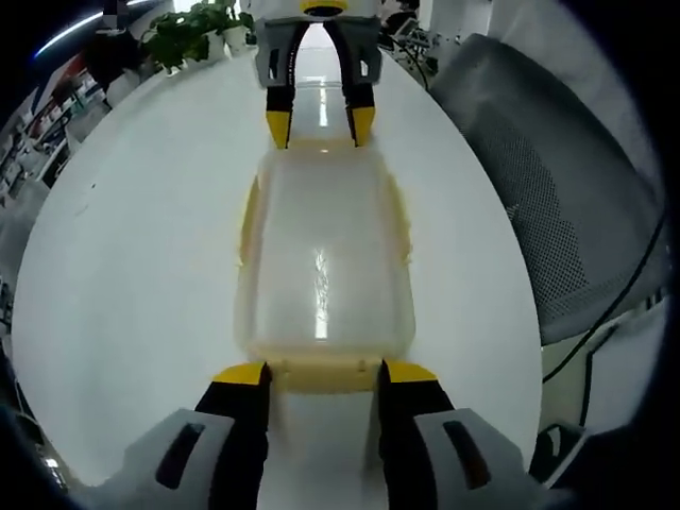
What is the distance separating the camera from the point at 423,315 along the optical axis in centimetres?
13.5

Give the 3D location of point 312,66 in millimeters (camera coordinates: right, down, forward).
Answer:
(-45, -388, 333)

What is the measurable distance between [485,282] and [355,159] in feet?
0.487

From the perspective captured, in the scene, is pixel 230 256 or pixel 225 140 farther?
pixel 225 140

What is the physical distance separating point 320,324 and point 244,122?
0.258 metres

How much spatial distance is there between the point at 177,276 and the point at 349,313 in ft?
0.439

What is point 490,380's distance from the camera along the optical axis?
0.369ft

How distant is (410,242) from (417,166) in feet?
0.295

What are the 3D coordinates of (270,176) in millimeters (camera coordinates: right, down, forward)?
(-53, -67, 173)

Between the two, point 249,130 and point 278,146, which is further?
point 249,130

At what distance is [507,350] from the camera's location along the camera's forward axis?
4.75 inches

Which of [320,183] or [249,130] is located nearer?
[320,183]

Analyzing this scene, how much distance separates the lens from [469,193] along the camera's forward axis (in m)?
0.180

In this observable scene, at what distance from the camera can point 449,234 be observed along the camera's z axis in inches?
6.34

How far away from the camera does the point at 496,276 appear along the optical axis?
14.5 cm

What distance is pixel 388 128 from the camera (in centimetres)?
22.0

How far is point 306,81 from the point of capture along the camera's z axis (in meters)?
0.290

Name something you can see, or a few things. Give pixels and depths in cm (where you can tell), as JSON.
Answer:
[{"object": "grey mesh chair", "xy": [562, 192]}, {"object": "clear container", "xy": [323, 266]}, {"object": "round white table", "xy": [128, 266]}, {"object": "yellow end latch", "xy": [323, 375], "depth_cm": 10.9}]
